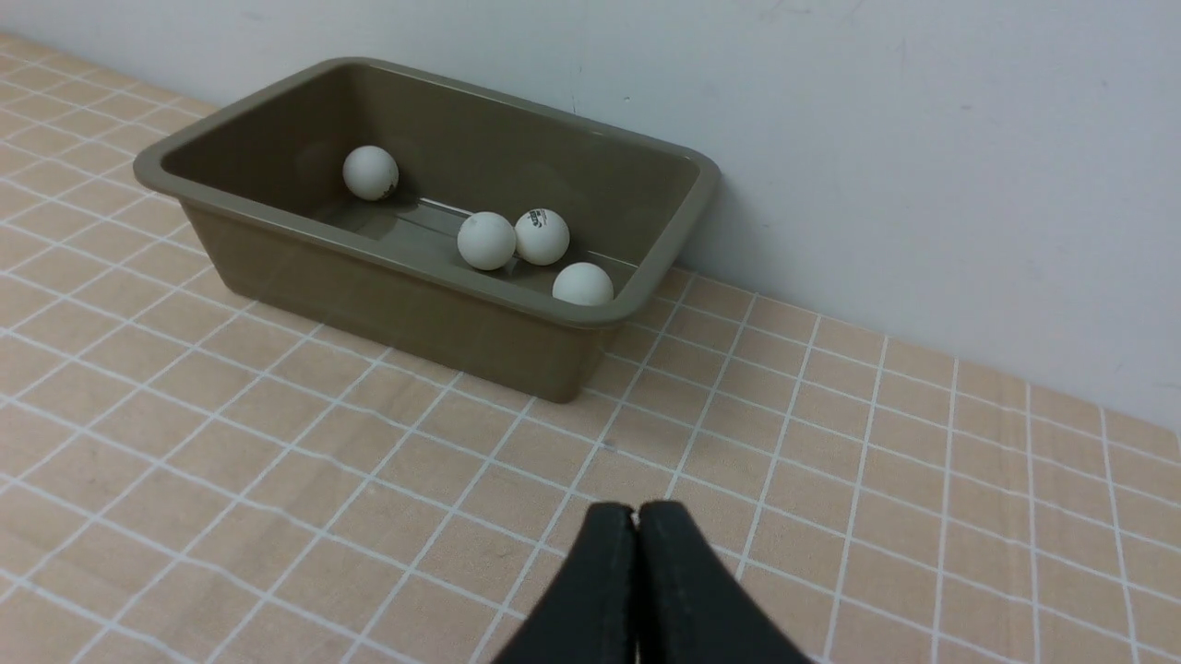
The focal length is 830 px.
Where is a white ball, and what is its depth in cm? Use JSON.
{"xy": [371, 167], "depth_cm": 61.4}
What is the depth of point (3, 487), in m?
0.396
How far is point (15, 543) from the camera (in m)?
0.374
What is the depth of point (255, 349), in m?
0.496
